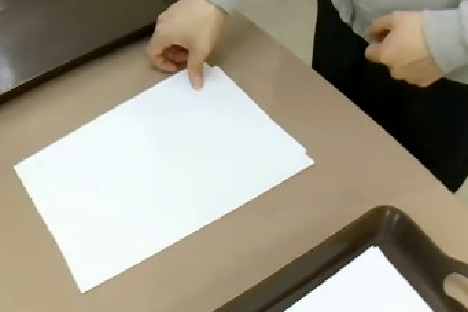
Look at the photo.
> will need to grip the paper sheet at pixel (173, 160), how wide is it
29.4 centimetres
